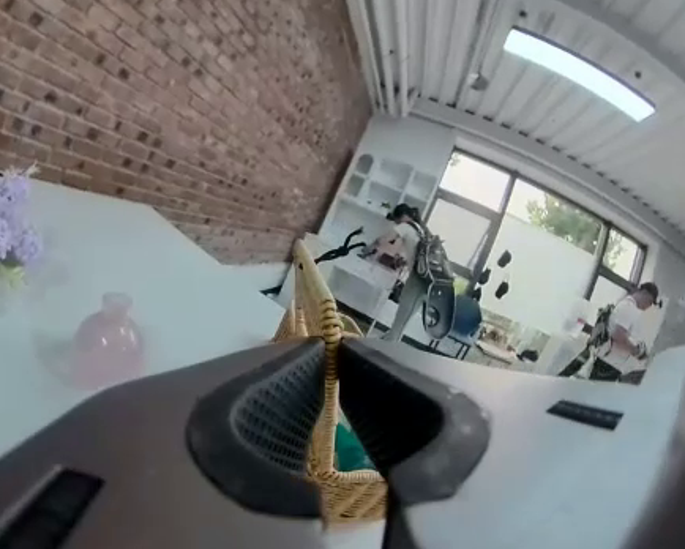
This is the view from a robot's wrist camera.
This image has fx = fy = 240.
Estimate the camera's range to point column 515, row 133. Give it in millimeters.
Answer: 2155mm
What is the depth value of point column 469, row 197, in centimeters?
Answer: 275.2cm
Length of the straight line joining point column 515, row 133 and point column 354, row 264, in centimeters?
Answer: 245.3cm
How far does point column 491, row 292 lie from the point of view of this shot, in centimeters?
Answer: 283.5cm
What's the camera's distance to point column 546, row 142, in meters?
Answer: 2.041m
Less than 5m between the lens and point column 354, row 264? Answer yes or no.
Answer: yes
